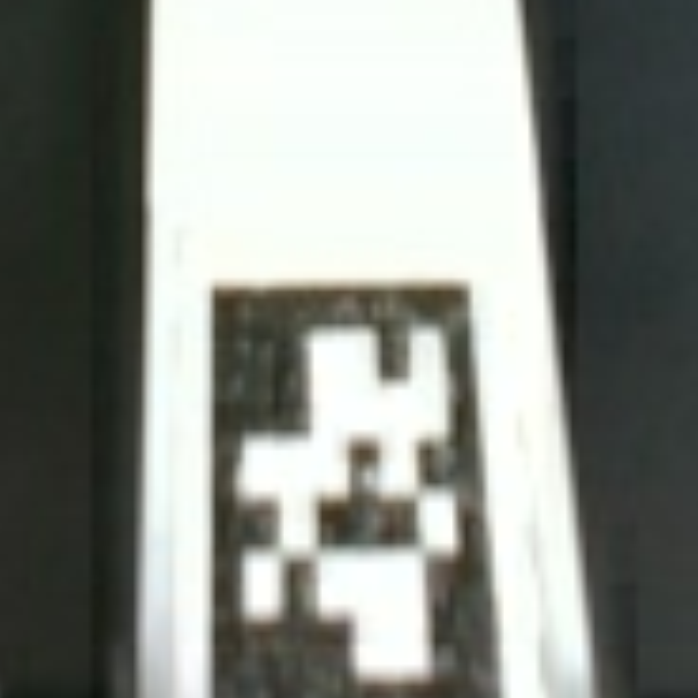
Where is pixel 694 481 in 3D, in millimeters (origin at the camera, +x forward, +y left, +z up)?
(126, -35, -7)

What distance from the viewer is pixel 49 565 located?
0.114 metres

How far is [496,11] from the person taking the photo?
99 mm

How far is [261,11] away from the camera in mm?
97

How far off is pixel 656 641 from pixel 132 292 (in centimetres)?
5.6

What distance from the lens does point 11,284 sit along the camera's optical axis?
0.122 m

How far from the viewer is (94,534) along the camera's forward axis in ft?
0.379

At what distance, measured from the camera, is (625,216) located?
13.6 cm

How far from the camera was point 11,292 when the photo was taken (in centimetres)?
12.2

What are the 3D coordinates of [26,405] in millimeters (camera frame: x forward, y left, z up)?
(119, 32, -3)

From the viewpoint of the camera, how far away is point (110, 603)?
114mm

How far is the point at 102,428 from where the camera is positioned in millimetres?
119

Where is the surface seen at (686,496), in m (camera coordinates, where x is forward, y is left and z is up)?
(0.125, -0.034, -0.008)
